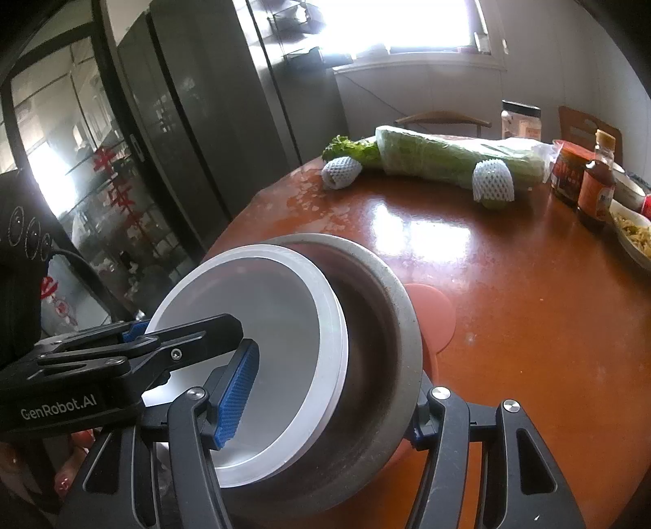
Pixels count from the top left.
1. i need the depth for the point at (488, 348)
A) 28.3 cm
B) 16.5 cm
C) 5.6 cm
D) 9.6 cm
B) 16.5 cm
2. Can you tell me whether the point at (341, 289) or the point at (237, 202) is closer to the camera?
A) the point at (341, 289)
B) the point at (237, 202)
A) the point at (341, 289)
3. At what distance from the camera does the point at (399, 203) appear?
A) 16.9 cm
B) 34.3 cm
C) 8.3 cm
B) 34.3 cm
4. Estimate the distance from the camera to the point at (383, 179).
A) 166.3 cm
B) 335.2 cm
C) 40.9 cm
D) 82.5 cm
C) 40.9 cm
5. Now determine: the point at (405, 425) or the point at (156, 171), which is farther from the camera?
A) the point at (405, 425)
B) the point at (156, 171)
B) the point at (156, 171)
